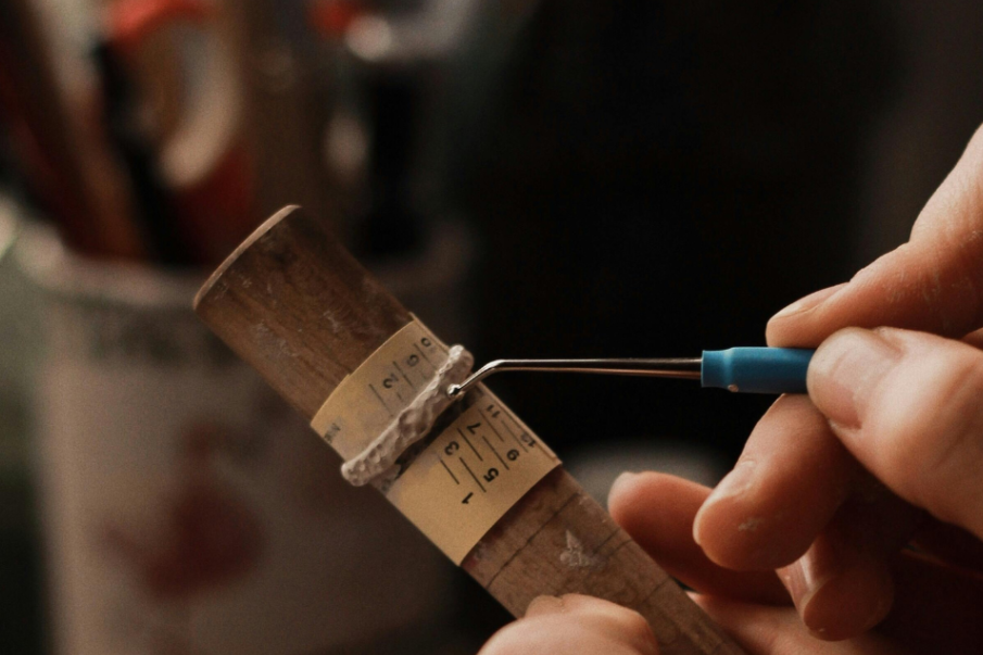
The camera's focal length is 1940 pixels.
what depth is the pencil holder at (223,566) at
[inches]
It's 17.3 inches away.
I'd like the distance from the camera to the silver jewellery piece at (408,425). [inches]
Approximately 10.0 inches.
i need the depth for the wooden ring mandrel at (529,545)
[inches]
The depth is 10.3 inches.
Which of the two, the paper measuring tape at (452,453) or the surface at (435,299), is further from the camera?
The surface at (435,299), I'd say.
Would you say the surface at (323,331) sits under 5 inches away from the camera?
no
